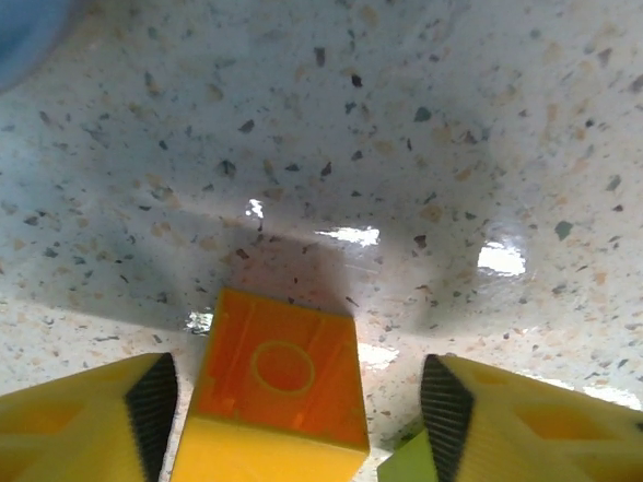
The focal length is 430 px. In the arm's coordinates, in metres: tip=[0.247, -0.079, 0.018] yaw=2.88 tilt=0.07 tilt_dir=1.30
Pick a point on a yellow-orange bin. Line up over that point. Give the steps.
Yellow-orange bin: at (277, 416)
Where the gripper would land: (298, 376)
Offset right in the image ≈ -0.003 m
Offset up in the image ≈ 0.012 m (measured parallel to the ground, though from here the point appears below the landing spot)
Image right, in the arm's axes = (cos(yaw), sin(yaw)) = (cos(2.88), sin(2.88)) = (-0.966, 0.259)
Image up, in the arm's axes = (-sin(yaw), cos(yaw)) = (-0.259, -0.966)
Move = offset right × image right + offset up × image up = -0.003 × (-0.966, 0.259) + 0.012 × (-0.259, -0.966) = (0.000, -0.012) m
New position = tip + move = (0.247, -0.079) + (0.000, -0.012) = (0.247, -0.091) m
Distance to move = √(0.000² + (-0.012)²) = 0.012 m
Lined up before the move (within 0.02 m)? 0.012 < 0.02, so yes
